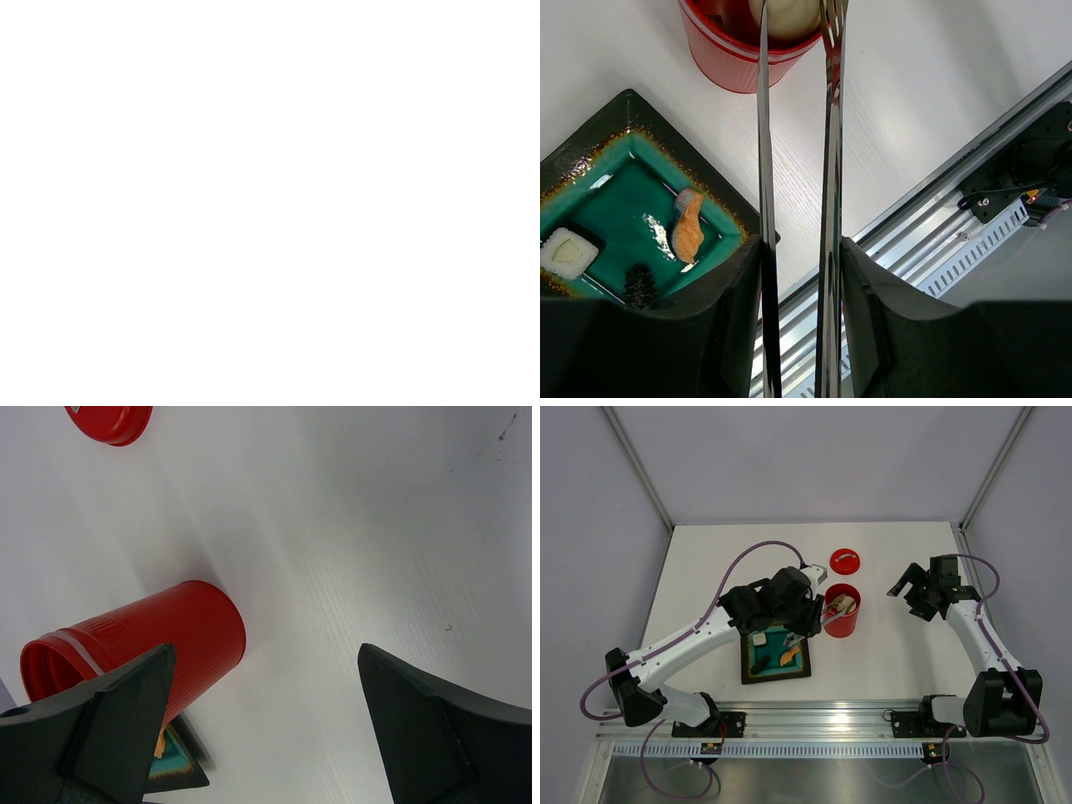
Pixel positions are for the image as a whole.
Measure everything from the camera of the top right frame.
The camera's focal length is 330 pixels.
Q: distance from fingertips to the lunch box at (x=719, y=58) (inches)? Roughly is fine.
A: I estimate 6 in.
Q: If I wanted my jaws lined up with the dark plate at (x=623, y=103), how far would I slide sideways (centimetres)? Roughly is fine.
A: From here, 16 cm left.
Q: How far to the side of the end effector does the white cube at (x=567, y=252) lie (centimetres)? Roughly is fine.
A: Should be 21 cm left.
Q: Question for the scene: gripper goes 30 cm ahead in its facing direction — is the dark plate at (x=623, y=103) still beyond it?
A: nope
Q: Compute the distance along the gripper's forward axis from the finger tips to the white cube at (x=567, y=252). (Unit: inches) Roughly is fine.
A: Approx. 3 in.
